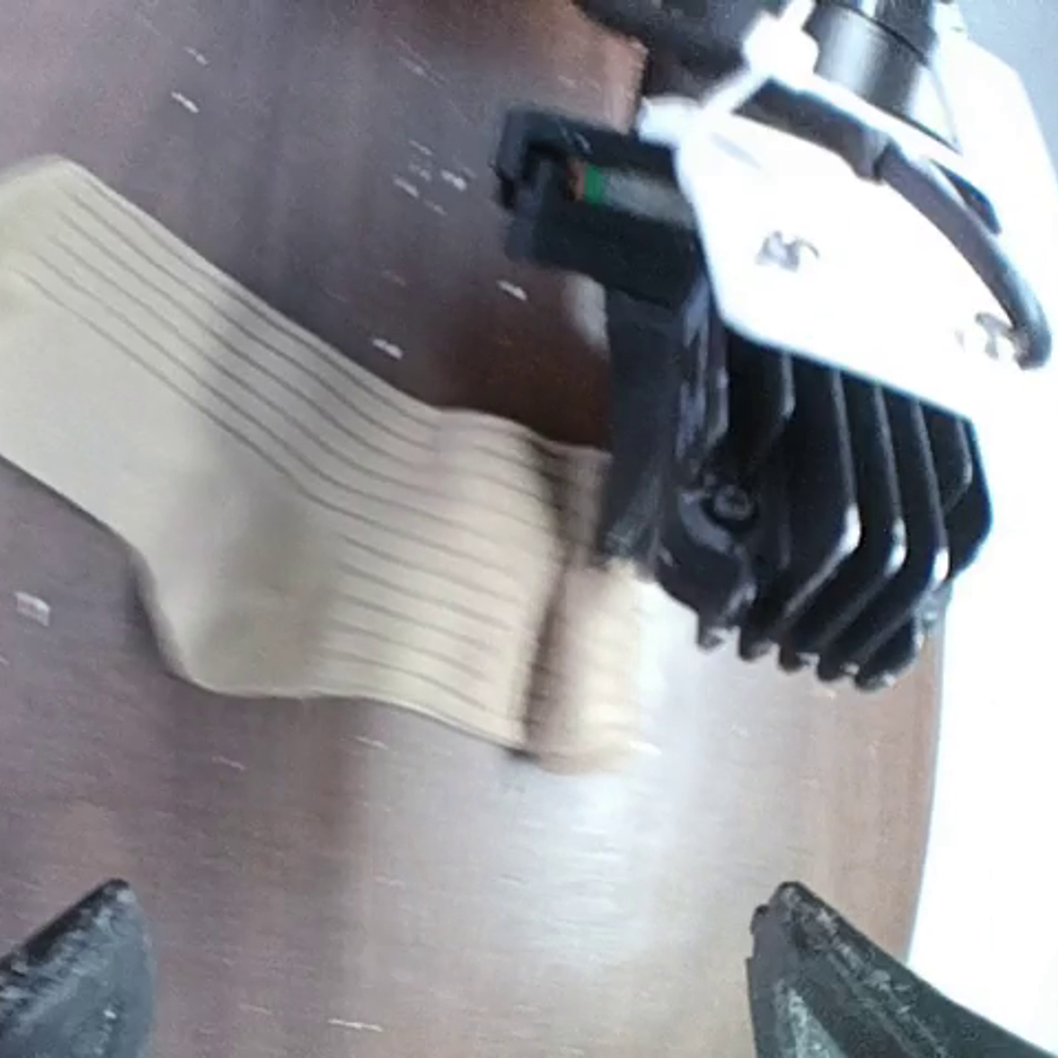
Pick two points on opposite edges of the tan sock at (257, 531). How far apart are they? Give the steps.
Real size ≈ 9.4 cm
Opposite edges: (180, 673), (351, 362)
Size in the image = √((351 − 180)² + (673 − 362)²) = 355 px
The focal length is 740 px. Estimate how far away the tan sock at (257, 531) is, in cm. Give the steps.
Depth = focal length × real size / size in the image = 740 × 9.4 / 355 = 19.6 cm
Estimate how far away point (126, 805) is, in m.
0.171
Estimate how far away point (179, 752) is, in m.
0.176
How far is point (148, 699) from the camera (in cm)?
17.6
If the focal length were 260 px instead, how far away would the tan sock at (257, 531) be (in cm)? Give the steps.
Depth = focal length × real size / size in the image = 260 × 9.4 / 355 = 6.9 cm
